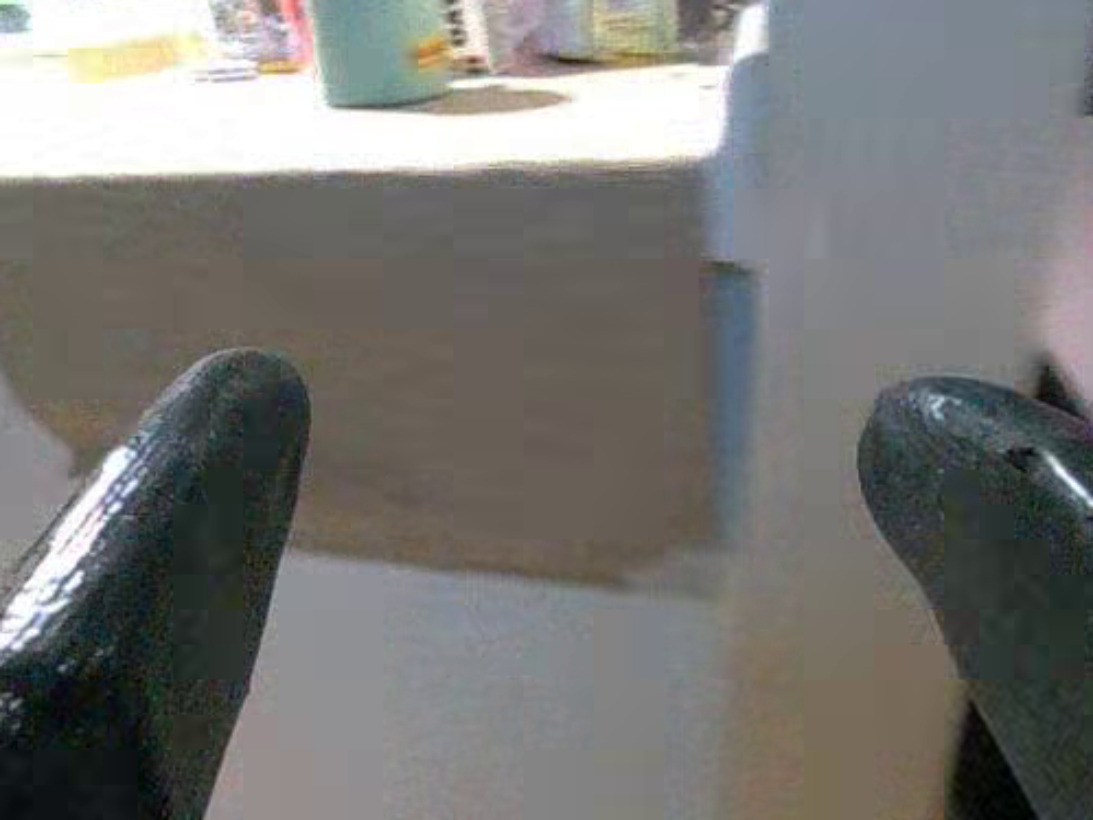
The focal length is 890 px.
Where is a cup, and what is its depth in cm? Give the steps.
Pixel: (399, 25)
Edges: (312, 35), (440, 14)
Span in the image = sqrt((440 - 312)^2 + (35 - 14)^2) = 130 px
Physical span ≈ 6.9 cm
Depth = focal length * physical span / span in the image = 890 * 6.9 / 130 = 47.2 cm
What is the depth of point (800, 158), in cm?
28.0
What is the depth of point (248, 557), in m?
0.082
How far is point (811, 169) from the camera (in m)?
0.281
